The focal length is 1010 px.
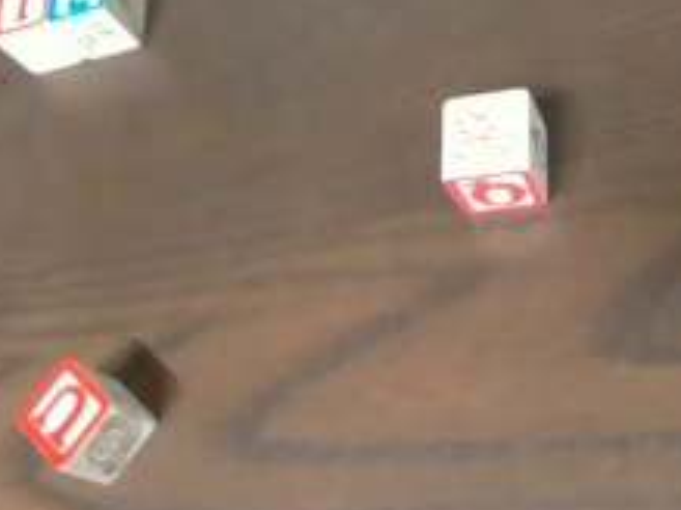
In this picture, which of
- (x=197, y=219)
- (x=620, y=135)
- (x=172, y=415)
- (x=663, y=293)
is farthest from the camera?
(x=197, y=219)

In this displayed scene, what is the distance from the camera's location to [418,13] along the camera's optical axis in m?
0.398

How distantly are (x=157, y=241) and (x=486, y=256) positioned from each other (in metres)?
0.137

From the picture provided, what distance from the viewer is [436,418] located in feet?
1.092

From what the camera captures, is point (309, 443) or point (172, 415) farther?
point (172, 415)

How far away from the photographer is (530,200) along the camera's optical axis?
342 mm

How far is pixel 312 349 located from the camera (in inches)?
14.22

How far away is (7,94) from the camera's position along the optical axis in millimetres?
474

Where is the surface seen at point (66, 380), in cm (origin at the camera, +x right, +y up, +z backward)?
(-9.7, -4.5, -36.1)

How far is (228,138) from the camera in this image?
1.354 ft

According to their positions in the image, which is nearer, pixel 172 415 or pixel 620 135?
pixel 620 135

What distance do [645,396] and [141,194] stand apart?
0.718 ft

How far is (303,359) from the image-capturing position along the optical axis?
36.1 cm

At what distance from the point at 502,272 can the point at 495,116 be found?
0.053m

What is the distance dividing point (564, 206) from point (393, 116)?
0.079 meters

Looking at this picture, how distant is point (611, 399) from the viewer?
1.025 ft

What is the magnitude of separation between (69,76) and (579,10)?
229 millimetres

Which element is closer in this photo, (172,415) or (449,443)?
(449,443)

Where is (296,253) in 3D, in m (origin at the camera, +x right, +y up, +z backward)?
(-0.016, 0.000, -0.379)

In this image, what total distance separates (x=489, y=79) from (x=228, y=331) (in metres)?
0.135

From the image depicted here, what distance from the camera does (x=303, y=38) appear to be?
1.366ft

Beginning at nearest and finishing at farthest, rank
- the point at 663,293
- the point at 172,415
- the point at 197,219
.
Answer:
the point at 663,293, the point at 172,415, the point at 197,219

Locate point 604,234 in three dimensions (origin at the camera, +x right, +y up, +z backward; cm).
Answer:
(8.8, 0.7, -33.4)
